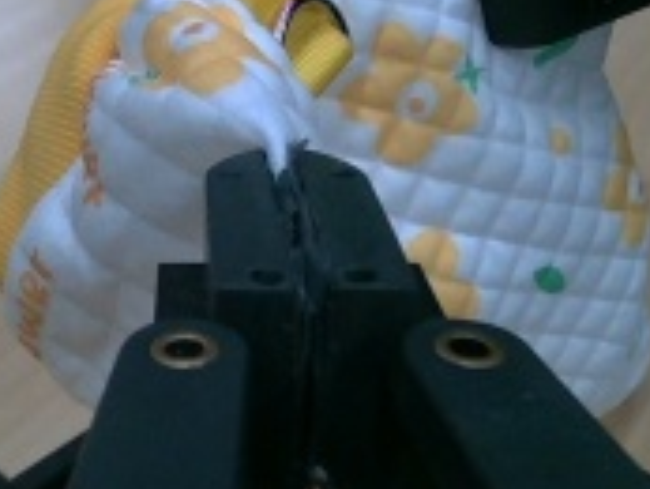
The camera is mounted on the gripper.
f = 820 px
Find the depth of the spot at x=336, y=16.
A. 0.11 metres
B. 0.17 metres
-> B
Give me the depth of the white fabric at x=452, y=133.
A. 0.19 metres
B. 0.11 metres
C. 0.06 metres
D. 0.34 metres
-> A
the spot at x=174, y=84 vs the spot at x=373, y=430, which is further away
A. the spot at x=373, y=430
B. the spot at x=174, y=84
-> B
